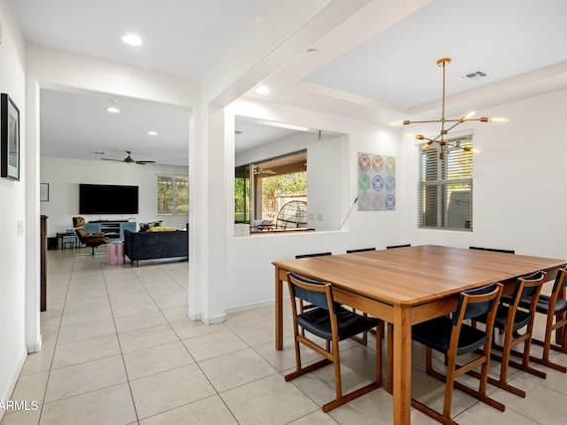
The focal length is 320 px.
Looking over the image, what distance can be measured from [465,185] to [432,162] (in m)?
0.67

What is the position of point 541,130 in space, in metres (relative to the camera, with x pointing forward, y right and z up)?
(3.87, 3.11, 0.98)

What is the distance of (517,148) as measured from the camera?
4079 millimetres

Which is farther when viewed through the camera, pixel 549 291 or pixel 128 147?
pixel 128 147

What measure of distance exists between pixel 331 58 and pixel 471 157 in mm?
2810

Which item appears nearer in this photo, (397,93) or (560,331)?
(560,331)

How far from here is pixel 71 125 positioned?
5808 millimetres

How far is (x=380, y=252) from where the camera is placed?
3.53m

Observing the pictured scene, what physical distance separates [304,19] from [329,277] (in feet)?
5.55

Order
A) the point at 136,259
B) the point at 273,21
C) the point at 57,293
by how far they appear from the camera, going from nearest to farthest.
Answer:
the point at 273,21 < the point at 57,293 < the point at 136,259

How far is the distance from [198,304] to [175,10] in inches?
112

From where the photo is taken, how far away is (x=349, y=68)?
341 cm

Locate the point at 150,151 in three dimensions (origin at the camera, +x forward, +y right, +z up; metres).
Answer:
(8.40, -3.44, 1.58)

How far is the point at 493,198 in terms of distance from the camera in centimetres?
433

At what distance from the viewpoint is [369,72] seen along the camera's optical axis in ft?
11.5

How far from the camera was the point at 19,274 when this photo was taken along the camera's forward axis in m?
2.50

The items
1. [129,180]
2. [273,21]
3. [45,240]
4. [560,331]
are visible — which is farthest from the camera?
[129,180]

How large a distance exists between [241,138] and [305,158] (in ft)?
4.81

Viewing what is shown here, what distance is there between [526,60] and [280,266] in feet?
10.5

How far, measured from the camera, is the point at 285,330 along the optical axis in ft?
10.9

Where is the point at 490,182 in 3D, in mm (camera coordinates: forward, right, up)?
(4357, 2812, 405)

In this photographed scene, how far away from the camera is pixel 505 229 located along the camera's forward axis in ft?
13.8

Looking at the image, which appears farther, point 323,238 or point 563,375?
point 323,238
